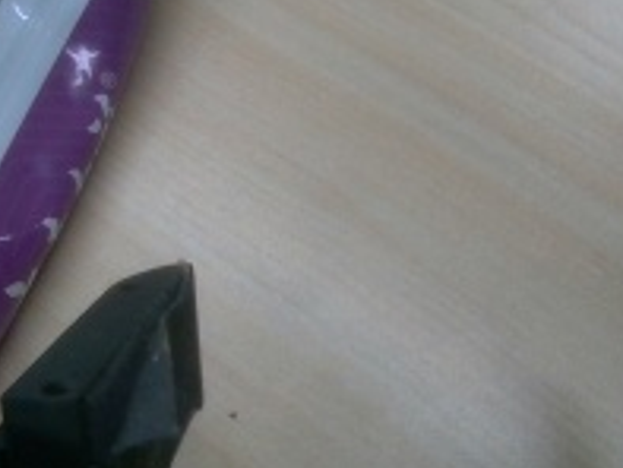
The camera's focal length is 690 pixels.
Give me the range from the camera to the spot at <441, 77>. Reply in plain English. It's about 157 millimetres away.
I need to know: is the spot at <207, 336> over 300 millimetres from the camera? nope
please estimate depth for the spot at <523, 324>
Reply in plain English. Roughly 130 millimetres from the viewpoint.
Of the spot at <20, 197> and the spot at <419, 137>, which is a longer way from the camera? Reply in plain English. The spot at <419, 137> is farther.
